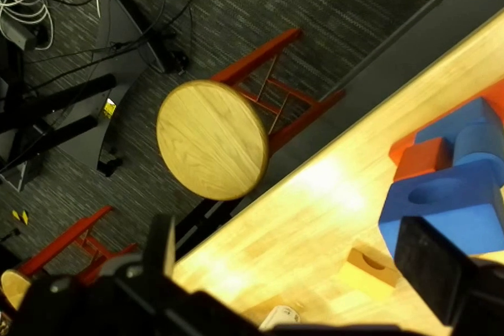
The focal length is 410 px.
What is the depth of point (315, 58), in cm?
151.1
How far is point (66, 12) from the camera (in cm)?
197.2
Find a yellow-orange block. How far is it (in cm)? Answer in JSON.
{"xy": [373, 278], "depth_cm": 61.1}
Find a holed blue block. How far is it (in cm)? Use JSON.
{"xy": [452, 195], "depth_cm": 30.0}
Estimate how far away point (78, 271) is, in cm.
291.8
